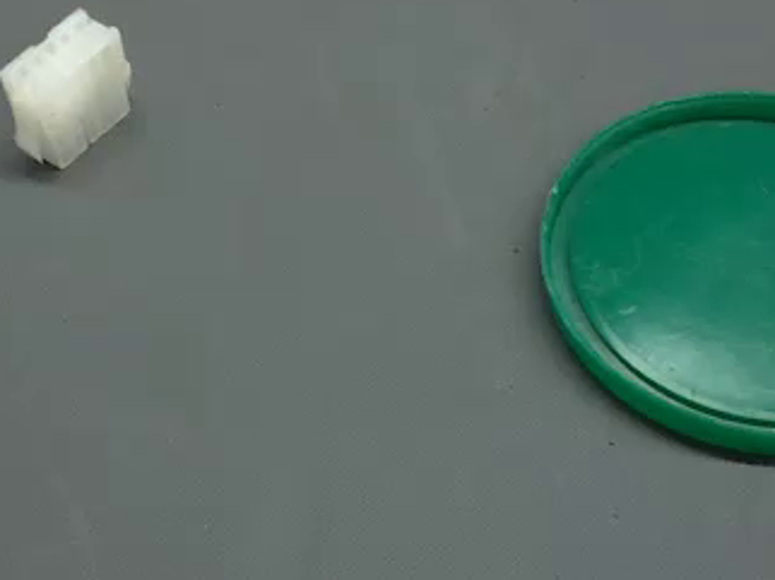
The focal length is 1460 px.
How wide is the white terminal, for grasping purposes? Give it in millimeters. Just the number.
30

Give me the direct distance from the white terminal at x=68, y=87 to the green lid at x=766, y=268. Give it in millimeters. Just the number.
151

